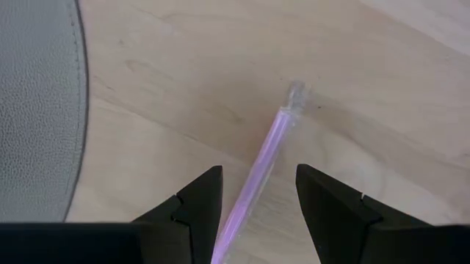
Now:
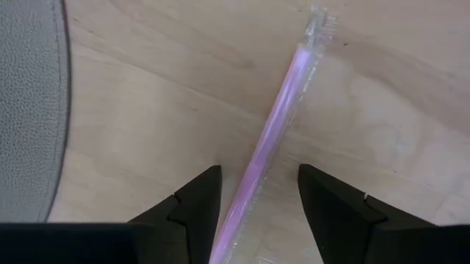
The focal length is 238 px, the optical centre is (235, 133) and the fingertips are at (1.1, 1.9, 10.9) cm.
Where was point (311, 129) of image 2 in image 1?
[289, 174]
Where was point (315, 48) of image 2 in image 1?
[293, 110]
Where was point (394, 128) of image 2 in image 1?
[360, 176]
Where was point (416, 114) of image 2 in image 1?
[377, 166]
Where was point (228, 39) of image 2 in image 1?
[222, 99]
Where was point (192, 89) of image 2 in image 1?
[189, 137]
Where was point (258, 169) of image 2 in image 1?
[245, 202]
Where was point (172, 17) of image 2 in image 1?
[176, 79]
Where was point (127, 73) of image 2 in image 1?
[134, 122]
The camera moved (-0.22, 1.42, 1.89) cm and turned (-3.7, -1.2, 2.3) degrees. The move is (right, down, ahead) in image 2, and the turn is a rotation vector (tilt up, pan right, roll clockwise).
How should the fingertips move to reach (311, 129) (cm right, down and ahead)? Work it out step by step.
In image 1: (289, 174)
Lens distortion: small
Without the rotation = (289, 174) rotated by (3.7, 1.2, -2.3) degrees = (295, 156)
Disparity in y = 156 - 129 = 27 px
Pixels from centre = 156 - 133 = 23 px
Depth = (focal length * move down - pixels from centre * move ahead) / disparity = (238 * 1.42 - 23 * 1.89) / 27 = (337.96 - 43.47) / 27 = 294.49 / 27 = 10.9 cm
Right of the camera = (x - centre x) * depth / focal length = (311 - 235) * 10.9 / 238 = 3.5 cm
Down from the camera = (y - centre y) * depth / focal length = (129 - 133) * 10.9 / 238 = -0.2 cm
From the fingertips = (right, down, depth) - fingertips = (3.5, -0.2, 10.9) - (1.1, 1.9, 10.9) = (2.4, -2.1, 0.0) cm
Would closing now pinch that exact spot? no
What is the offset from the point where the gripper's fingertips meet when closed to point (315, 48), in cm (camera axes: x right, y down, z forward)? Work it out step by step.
In image 1: (293, 110)
Lens distortion: small
Without the rotation = (293, 110) rotated by (3.7, 1.2, -2.3) degrees = (298, 92)
Disparity in y = 92 - 48 = 44 px
Pixels from centre = 92 - 133 = -41 px
Depth = (focal length * move down - pixels from centre * move ahead) / disparity = (238 * 1.42 - (-41) * 1.89) / 44 = (337.96 - (-77.49)) / 44 = 415.45 / 44 = 9.4 cm
Right of the camera = (x - centre x) * depth / focal length = (315 - 235) * 9.4 / 238 = 3.2 cm
Down from the camera = (y - centre y) * depth / focal length = (48 - 133) * 9.4 / 238 = -3.4 cm
From the fingertips = (right, down, depth) - fingertips = (3.2, -3.4, 9.4) - (1.1, 1.9, 10.9) = (2.1, -5.3, -1.5) cm
Would closing now pinch that exact spot? no
